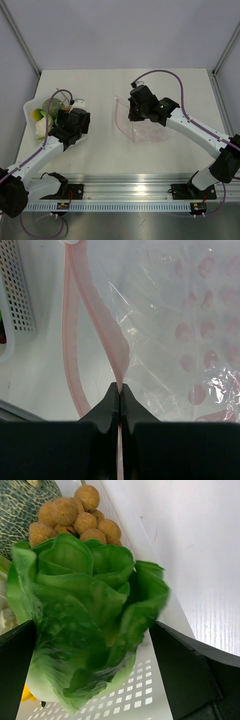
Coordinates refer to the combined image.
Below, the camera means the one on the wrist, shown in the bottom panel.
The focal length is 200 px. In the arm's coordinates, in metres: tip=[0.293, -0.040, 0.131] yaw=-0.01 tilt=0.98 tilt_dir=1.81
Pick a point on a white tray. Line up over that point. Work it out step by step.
White tray: at (156, 690)
Spot straight below the gripper: (94, 627)
Gap right in the picture ≈ 0.043 m
Gap up in the picture ≈ -0.057 m
Picture right, in the arm's axes = (cos(yaw), sin(yaw)) = (cos(-0.01), sin(-0.01)) = (1.000, -0.010)
Picture up, in the arm's axes = (-sin(yaw), cos(yaw)) = (0.010, 1.000)
Move = gap right × picture right + gap up × picture up = 0.043 × (1.000, -0.010) + (-0.057) × (0.010, 1.000) = (0.042, -0.057) m
New position = tip + move = (0.293, -0.040) + (0.042, -0.057) = (0.335, -0.097) m
Length of the move = √(0.042² + (-0.057)²) = 0.071 m
Lined up before moving (within 0.02 m)? 0.071 ≥ 0.02, so no
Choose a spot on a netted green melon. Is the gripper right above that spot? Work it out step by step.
Netted green melon: at (1, 505)
Spot straight below the gripper: (94, 627)
Gap right in the picture ≈ -0.098 m
Gap up in the picture ≈ 0.115 m
Picture right, in the arm's axes = (cos(yaw), sin(yaw)) = (cos(-0.01), sin(-0.01)) = (1.000, -0.010)
Picture up, in the arm's axes = (-sin(yaw), cos(yaw)) = (0.010, 1.000)
Move = gap right × picture right + gap up × picture up = -0.098 × (1.000, -0.010) + 0.115 × (0.010, 1.000) = (-0.097, 0.116) m
New position = tip + move = (0.293, -0.040) + (-0.097, 0.116) = (0.196, 0.076) m
Length of the move = √((-0.097)² + 0.116²) = 0.151 m
Lined up (within 0.02 m)? 0.151 ≥ 0.02, so no
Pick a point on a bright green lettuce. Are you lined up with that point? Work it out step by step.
Bright green lettuce: at (81, 605)
Spot straight below the gripper: (94, 627)
Gap right in the picture ≈ 0.007 m, ignoring height (the point only appears left of the landing spot because of the viewpoint)
Gap up in the picture ≈ 0.015 m
Picture right, in the arm's axes = (cos(yaw), sin(yaw)) = (cos(-0.01), sin(-0.01)) = (1.000, -0.010)
Picture up, in the arm's axes = (-sin(yaw), cos(yaw)) = (0.010, 1.000)
Move = gap right × picture right + gap up × picture up = 0.007 × (1.000, -0.010) + 0.015 × (0.010, 1.000) = (0.007, 0.015) m
New position = tip + move = (0.293, -0.040) + (0.007, 0.015) = (0.300, -0.025) m
Length of the move = √(0.007² + 0.015²) = 0.017 m
Lined up (within 0.02 m)? 0.017 < 0.02, so yes
